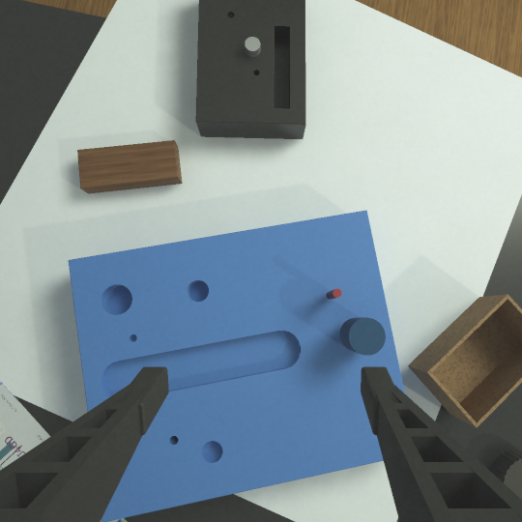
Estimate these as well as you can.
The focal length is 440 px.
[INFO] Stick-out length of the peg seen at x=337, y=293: 3 centimetres
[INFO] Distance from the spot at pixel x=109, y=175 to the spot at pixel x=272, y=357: 18 centimetres
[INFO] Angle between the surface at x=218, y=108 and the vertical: 90 deg
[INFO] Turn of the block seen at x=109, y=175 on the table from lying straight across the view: 7 deg
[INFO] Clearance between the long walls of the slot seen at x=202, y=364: 3 centimetres
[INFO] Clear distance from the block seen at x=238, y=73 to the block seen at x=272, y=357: 8 centimetres
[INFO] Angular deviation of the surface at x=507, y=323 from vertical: 1 deg
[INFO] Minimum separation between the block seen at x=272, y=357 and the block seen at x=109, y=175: 5 centimetres
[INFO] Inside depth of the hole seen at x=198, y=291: 1 centimetre
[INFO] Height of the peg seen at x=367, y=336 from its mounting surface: 3 centimetres
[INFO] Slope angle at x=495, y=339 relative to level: 0 deg
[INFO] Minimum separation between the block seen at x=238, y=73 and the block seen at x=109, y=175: 2 centimetres
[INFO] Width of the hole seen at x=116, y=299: 2 centimetres
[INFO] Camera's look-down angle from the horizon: 83 deg
